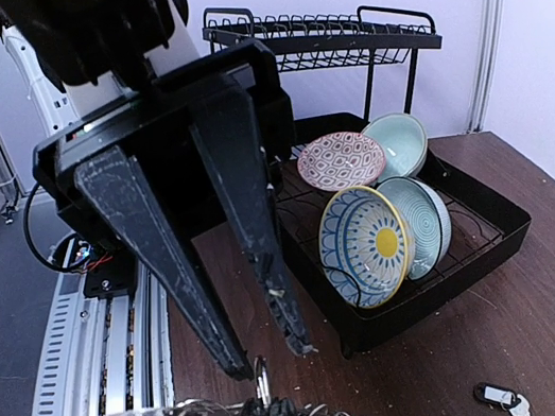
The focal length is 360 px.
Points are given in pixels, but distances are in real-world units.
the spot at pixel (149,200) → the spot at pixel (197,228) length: 4.3 centimetres
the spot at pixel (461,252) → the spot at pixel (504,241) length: 7.1 centimetres
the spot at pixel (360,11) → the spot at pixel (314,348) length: 50.6 centimetres
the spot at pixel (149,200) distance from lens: 10.0 centimetres
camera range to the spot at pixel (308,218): 49.0 centimetres
